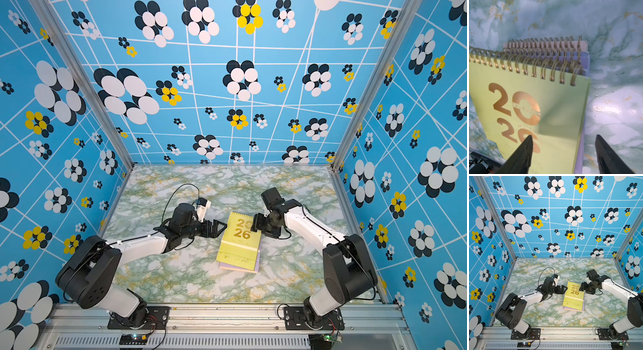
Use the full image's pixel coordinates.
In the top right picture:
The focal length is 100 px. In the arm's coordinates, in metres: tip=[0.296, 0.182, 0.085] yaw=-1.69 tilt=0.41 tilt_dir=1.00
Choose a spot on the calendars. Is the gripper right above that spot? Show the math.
Calendars: pixel (552, 97)
Spot straight below the gripper: (578, 105)
Offset right in the image: about -0.006 m
Offset up in the image: about 0.044 m
Image right, in the arm's axes = (cos(yaw), sin(yaw)) = (cos(-1.69), sin(-1.69)) = (-0.119, -0.993)
Image up, in the arm's axes = (-sin(yaw), cos(yaw)) = (0.993, -0.119)
Move = offset right * image right + offset up * image up = -0.006 * (-0.119, -0.993) + 0.044 * (0.993, -0.119) = (0.044, 0.001) m
Goal = tip + move = (0.296, 0.182) + (0.044, 0.001) = (0.340, 0.183) m
Length of the move = sqrt(0.044^2 + 0.001^2) = 0.044 m
Lined up (within 0.02 m)? 0.044 >= 0.02, so no
